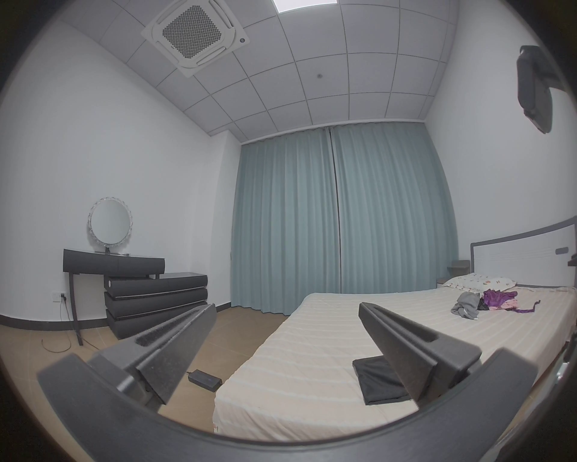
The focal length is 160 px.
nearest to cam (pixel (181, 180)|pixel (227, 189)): Pixel (181, 180).
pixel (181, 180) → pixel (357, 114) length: 9.2 feet.
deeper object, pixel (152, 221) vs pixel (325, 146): Pixel (325, 146).
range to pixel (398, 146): 6.0 feet.
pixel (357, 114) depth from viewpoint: 6.3 feet.
